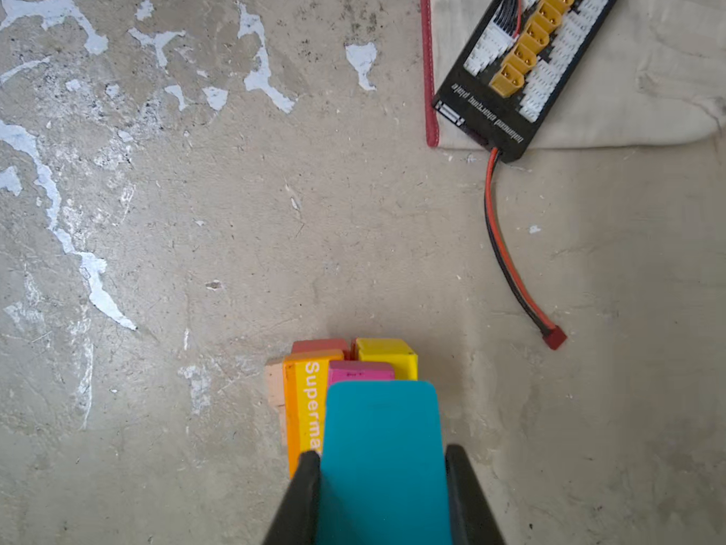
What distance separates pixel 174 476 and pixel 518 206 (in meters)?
0.286

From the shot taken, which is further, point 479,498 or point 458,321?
point 458,321

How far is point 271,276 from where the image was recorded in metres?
0.239

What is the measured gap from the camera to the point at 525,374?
0.263 metres

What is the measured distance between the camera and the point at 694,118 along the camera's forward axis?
255 mm

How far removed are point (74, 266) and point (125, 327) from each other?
4.5 centimetres

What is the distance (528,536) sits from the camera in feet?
0.877

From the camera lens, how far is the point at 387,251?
0.248 meters

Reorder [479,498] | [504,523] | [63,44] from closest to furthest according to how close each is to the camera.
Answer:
[479,498] → [63,44] → [504,523]

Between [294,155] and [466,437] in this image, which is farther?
[466,437]

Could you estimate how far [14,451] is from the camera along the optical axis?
0.223 meters

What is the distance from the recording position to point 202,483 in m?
0.237

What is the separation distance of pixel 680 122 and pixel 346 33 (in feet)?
0.812

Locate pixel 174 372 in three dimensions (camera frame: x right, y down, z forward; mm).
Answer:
(-119, 59, 233)

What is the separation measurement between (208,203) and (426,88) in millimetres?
160

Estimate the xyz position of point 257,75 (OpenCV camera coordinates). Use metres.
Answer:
(-0.068, -0.119, 0.234)

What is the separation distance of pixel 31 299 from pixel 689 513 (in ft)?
1.620

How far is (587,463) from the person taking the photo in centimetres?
27.2

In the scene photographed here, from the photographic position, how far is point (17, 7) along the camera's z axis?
21.7 cm

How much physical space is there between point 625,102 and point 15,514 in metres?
0.470

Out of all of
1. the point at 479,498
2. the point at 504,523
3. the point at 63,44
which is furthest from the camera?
the point at 504,523

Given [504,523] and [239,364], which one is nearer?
[239,364]

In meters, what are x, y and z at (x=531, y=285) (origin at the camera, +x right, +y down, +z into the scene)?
(0.124, 0.009, 0.262)
